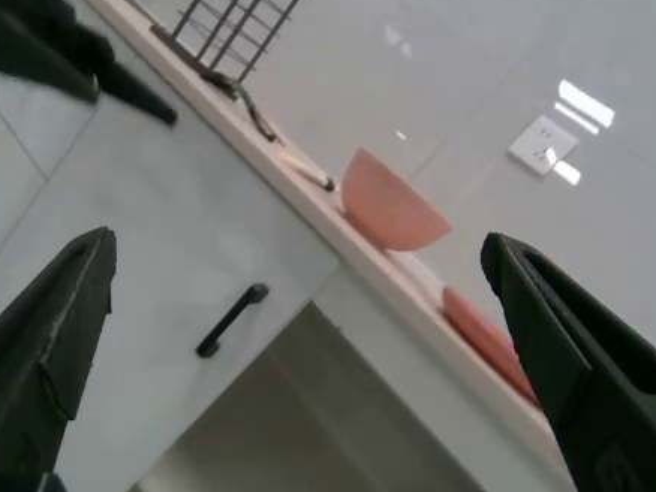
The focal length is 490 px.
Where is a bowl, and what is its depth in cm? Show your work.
Pixel: (390, 213)
Endpoints: (346, 174), (424, 246)
Apparent size = √((424 − 346)² + (246 − 174)²) = 106 px
True size ≈ 11.8 cm
Depth = focal length × true size ÷ apparent size = 490 × 11.8 ÷ 106 = 54.5 cm
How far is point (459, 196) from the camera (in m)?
0.967
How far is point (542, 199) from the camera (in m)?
0.903
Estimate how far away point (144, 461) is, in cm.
53.3
